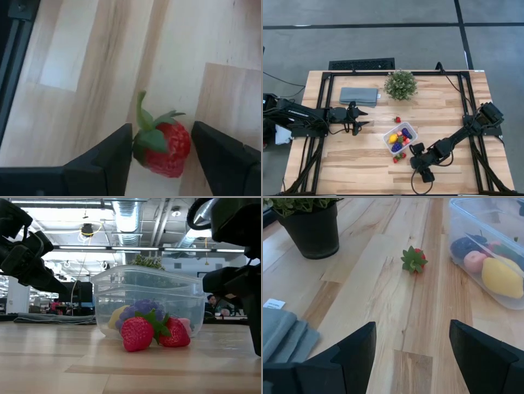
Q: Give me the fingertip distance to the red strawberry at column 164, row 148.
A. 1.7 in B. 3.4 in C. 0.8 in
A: C.
